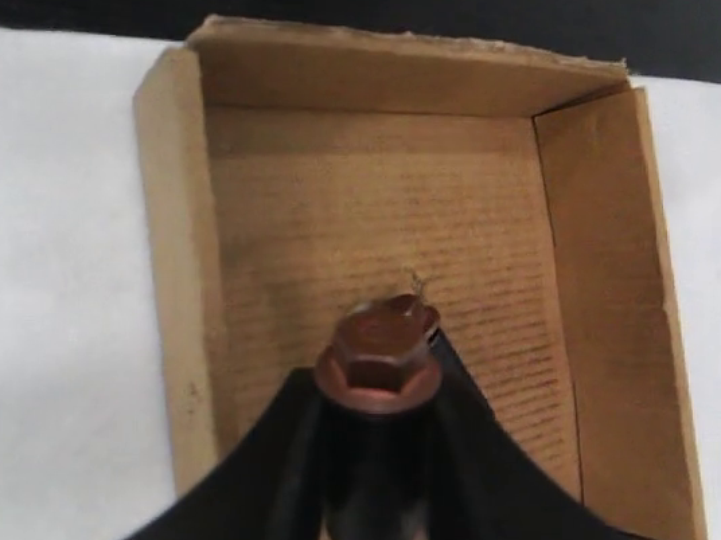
> In this picture, how far from the camera is the sleeved bolt at pixel (378,351)?
[A] 46 mm
[B] 100 mm
[B] 100 mm
> How much depth separates the cardboard box at pixel (182,243) from the spot at (448,22)?
[A] 90 mm
[B] 59 mm
[C] 136 mm
[A] 90 mm
> Going by depth from the camera, is the spot at (201,113) the nearer one relative to the spot at (704,28)?
[A] Yes
[B] No
[A] Yes
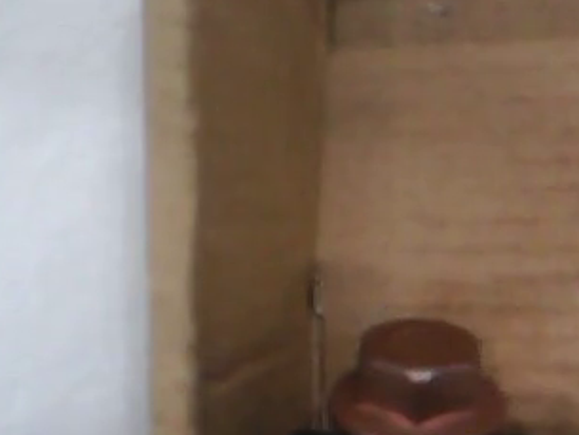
> In this picture, how far from the camera is the spot at (371,251)?
[A] 12 mm
[B] 56 mm
[C] 26 mm
[D] 120 mm
[D] 120 mm
> Going by depth from the camera, is the spot at (386,380) the nearer one relative to the spot at (344,114)?
[A] Yes
[B] No
[A] Yes
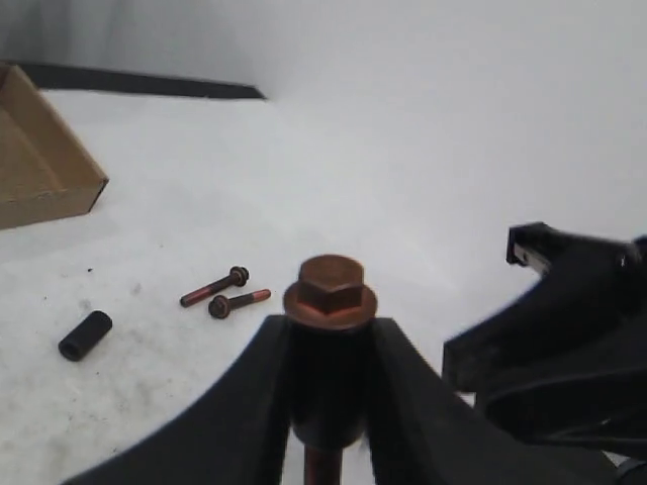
> In this picture, how far from the camera is the box at pixel (40,161)?
[A] 417 mm
[B] 196 mm
[C] 889 mm
[A] 417 mm
> Going by depth from the camera, is the loose black sleeve at pixel (86,335) the nearer one relative to the copper bolt at pixel (329,289)?
[A] Yes
[B] No
[B] No
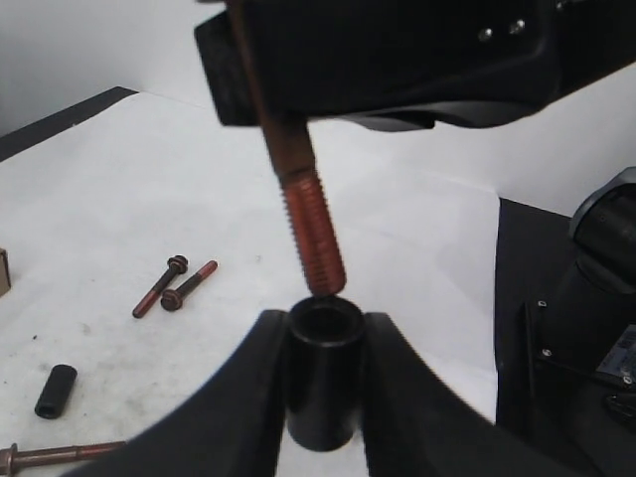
> In this picture, how far from the camera is the black sleeve at pixel (323,382)?
[A] 209 mm
[B] 103 mm
[B] 103 mm
> Going by depth from the camera, is the spot at (378,90) the nearer one relative to the spot at (249,186)?
[A] No
[B] Yes
[B] Yes
